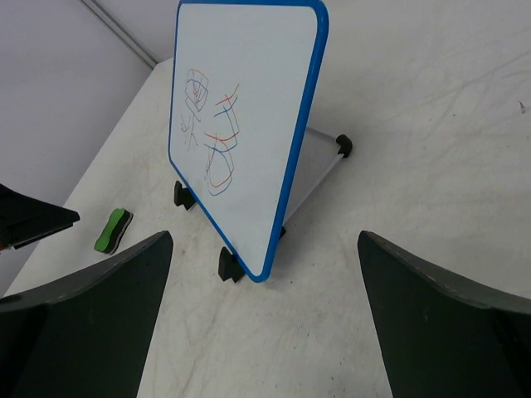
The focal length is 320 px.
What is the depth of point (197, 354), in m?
0.297
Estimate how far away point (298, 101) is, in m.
0.204
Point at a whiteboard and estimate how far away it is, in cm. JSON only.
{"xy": [247, 58], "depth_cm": 25.6}
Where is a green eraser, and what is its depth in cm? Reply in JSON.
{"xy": [108, 242], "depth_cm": 47.6}
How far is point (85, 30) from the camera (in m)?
0.788
